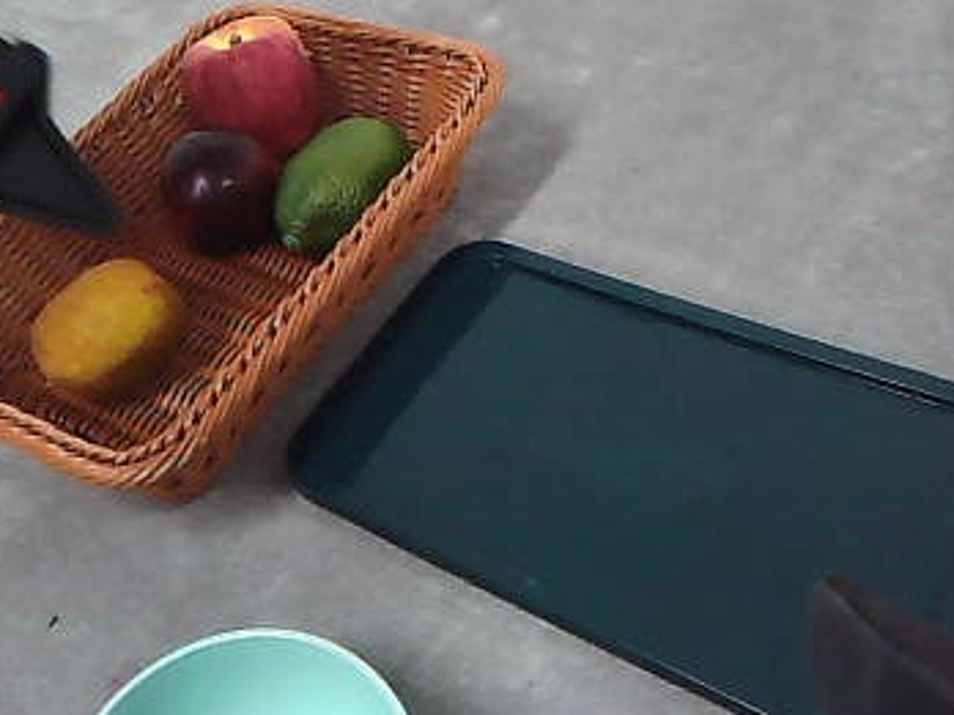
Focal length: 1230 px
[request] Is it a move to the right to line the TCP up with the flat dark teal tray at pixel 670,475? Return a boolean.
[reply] true
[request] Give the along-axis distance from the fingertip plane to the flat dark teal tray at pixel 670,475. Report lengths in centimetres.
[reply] 32.9cm
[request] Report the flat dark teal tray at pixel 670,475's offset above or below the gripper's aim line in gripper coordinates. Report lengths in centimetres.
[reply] down 16.0cm
